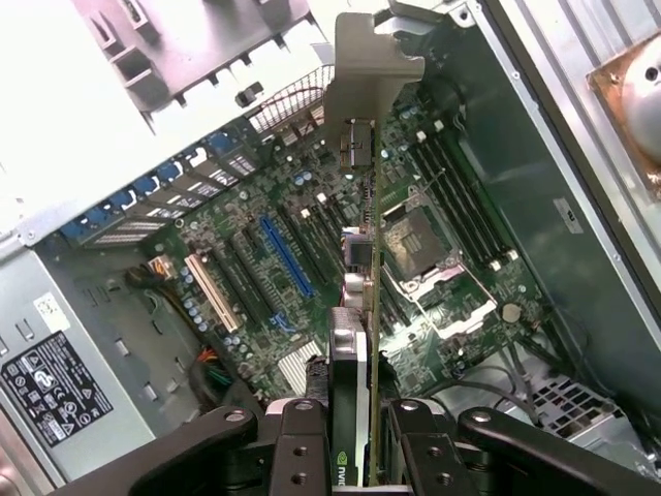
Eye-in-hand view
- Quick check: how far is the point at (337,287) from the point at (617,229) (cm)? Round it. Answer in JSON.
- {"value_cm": 24}
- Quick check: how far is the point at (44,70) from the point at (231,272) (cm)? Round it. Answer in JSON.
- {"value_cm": 28}
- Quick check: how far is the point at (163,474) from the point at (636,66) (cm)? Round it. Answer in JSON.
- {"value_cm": 54}
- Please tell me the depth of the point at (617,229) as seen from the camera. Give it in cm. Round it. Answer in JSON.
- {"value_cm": 26}
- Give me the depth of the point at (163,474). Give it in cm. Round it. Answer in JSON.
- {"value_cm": 8}
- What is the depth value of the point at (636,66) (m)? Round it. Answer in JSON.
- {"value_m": 0.41}
